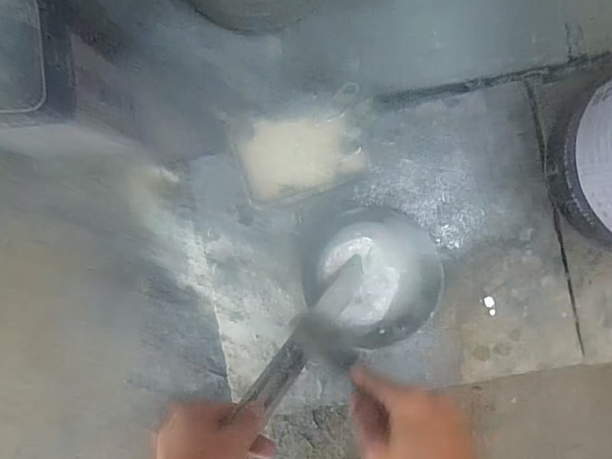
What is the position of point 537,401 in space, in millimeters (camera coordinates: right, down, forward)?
(347, 258, 618)

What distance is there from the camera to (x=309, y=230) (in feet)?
1.967

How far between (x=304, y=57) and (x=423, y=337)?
43.6 cm

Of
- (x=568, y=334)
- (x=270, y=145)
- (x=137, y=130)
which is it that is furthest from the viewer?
(x=137, y=130)

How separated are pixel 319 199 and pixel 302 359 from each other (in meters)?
0.240

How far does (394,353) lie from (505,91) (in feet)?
1.287

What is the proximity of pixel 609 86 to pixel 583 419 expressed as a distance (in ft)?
1.565

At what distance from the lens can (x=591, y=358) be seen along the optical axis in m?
0.556

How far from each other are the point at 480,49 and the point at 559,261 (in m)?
0.310

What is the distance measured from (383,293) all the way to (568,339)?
25.8cm

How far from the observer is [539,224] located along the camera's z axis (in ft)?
1.844

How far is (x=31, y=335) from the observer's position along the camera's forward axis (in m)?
0.724

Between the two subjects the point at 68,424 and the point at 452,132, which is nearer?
the point at 452,132

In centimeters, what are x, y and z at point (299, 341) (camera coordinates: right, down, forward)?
(-0.7, 11.8, 44.5)

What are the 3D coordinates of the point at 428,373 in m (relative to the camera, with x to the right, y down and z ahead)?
(0.169, 0.199, 0.575)

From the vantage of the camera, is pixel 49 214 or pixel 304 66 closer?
pixel 304 66

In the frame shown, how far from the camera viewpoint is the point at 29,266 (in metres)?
0.725

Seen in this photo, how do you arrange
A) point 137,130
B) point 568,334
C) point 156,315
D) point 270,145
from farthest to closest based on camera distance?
1. point 156,315
2. point 137,130
3. point 568,334
4. point 270,145

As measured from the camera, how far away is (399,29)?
1.964ft

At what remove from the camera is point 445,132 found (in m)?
0.578

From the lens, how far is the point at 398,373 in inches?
22.77

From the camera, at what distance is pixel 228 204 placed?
61.8cm

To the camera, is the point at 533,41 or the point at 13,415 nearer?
the point at 533,41
